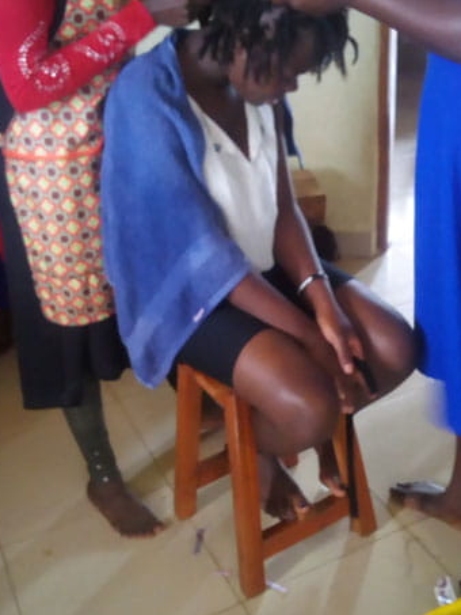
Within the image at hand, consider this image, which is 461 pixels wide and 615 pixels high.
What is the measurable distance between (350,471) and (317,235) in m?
1.11

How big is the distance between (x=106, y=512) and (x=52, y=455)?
0.27m

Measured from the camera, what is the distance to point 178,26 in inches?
44.6

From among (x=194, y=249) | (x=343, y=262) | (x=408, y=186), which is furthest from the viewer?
(x=408, y=186)

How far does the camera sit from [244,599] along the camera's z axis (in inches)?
53.2

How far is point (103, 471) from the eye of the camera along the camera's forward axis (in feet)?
5.09

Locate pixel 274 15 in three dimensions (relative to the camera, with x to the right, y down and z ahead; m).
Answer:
(0.06, -0.43, 1.08)

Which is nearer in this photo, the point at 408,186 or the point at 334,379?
the point at 334,379

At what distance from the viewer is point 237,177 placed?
1.26 metres

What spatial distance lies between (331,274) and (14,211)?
0.59 meters

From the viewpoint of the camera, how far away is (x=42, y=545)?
150cm

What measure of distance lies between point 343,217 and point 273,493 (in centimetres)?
124

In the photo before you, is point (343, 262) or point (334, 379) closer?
point (334, 379)

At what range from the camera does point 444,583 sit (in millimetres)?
1348

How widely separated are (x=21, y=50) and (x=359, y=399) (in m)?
0.78

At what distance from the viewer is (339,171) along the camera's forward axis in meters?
2.36

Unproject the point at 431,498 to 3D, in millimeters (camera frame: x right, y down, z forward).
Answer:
(393, 372, 1492)

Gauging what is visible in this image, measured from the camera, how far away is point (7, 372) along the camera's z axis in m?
2.07

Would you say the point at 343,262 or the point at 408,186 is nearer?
the point at 343,262

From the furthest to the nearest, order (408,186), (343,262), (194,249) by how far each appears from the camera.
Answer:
(408,186) > (343,262) > (194,249)

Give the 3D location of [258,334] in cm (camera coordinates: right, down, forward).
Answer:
(4, 4, 119)

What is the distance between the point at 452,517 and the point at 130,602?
2.04 ft

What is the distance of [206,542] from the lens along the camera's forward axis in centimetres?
148
